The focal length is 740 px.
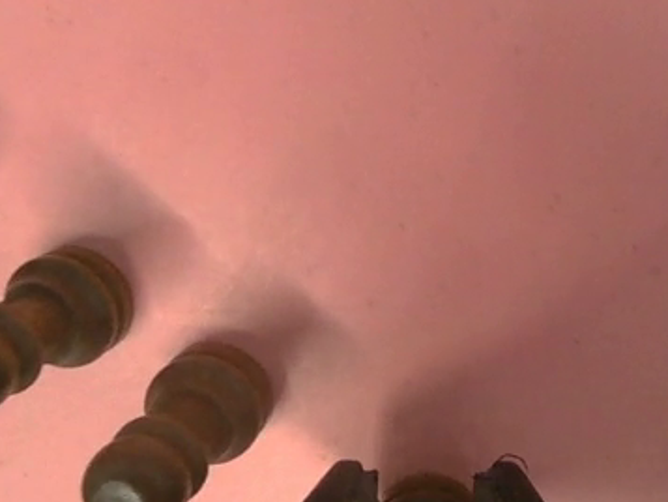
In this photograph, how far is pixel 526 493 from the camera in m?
0.079

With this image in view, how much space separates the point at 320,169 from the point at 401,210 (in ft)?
0.038

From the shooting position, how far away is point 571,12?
0.082 m

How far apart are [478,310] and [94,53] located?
0.195ft

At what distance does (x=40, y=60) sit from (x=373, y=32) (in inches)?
1.74

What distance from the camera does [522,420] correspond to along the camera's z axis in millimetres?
96

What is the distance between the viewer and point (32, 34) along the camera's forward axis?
9.9cm

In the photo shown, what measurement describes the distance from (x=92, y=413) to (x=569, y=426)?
69 millimetres

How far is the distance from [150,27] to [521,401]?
0.068 metres

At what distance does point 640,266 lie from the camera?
8.7 centimetres

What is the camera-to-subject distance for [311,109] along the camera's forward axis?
0.304 feet

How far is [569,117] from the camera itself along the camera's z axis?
0.279 ft

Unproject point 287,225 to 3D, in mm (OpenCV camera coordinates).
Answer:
(-6, -3, 97)

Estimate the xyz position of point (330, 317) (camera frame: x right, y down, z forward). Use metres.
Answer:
(0.000, 0.009, 0.099)

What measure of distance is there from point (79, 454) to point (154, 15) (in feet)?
0.213

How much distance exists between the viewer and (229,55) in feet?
0.307

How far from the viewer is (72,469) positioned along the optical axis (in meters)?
0.116

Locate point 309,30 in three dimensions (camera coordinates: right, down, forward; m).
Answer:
(-0.003, -0.027, 0.090)
